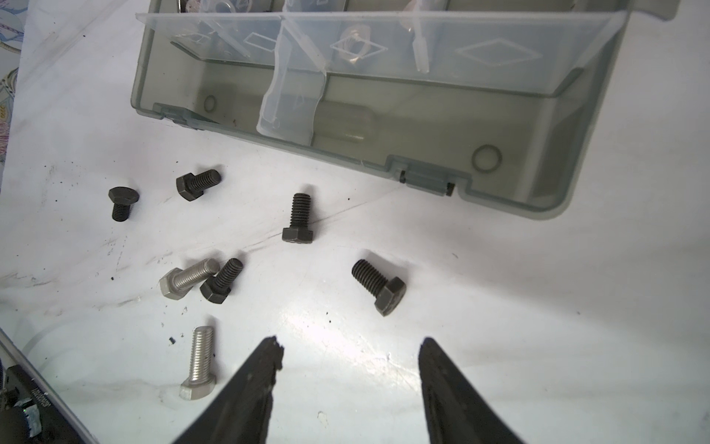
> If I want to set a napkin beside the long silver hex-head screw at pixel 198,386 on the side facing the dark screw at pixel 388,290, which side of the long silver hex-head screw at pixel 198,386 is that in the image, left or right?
right
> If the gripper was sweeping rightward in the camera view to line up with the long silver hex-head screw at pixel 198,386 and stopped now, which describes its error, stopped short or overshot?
overshot
